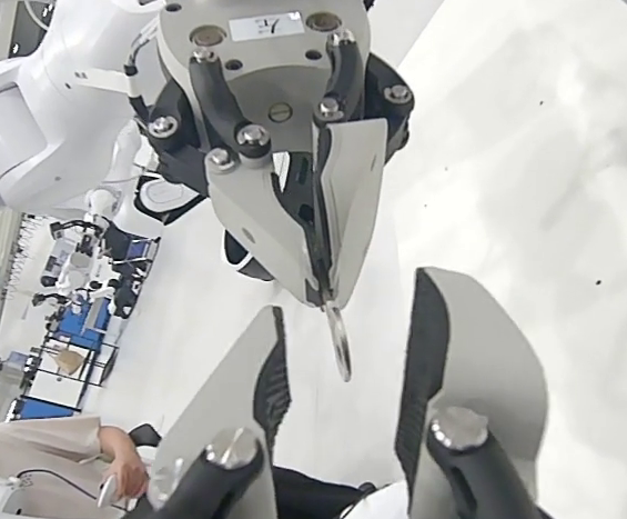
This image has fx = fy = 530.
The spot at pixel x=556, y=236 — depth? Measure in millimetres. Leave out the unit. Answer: 279
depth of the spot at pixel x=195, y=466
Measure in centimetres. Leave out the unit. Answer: 8.4
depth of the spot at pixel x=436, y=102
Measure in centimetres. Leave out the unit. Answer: 46.8
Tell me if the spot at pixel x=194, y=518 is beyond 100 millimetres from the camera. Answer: no
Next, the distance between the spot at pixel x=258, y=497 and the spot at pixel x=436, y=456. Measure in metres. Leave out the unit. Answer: 0.030
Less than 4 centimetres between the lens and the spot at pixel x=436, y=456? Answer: no
